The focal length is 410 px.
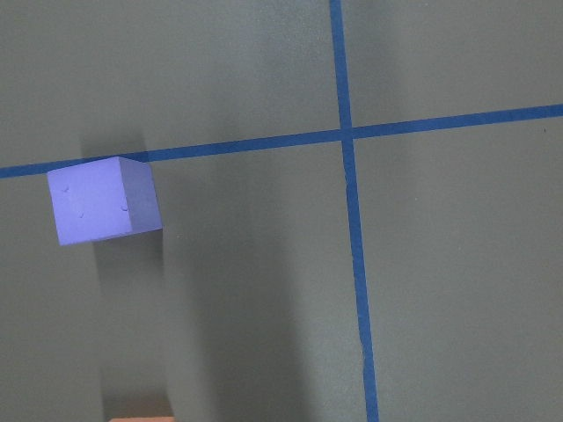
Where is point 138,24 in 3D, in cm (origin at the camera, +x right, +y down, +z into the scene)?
(-13.4, -17.4, 37.9)

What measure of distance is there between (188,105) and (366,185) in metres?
0.178

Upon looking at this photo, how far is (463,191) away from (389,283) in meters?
0.103

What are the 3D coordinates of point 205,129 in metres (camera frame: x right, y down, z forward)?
(-0.070, -0.074, 0.373)

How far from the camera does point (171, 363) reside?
0.377 meters

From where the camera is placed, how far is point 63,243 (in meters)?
0.322

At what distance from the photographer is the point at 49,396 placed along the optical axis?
388 mm

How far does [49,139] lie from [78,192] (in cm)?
10.5

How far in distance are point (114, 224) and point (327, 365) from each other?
0.718ft

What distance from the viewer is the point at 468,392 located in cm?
35.2

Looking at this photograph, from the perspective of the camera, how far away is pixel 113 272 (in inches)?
15.03

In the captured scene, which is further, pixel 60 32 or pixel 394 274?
pixel 60 32

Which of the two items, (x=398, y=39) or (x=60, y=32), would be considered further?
(x=60, y=32)

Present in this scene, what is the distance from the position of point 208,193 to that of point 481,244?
245 mm

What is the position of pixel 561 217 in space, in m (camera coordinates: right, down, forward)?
(0.238, 0.007, 0.344)

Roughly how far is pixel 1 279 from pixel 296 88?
0.337 metres

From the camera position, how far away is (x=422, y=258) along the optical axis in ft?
1.166

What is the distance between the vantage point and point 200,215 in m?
0.374

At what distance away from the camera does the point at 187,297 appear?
1.231 ft

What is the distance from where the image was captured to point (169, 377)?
1.237 feet

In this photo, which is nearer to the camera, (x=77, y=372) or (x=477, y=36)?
(x=477, y=36)
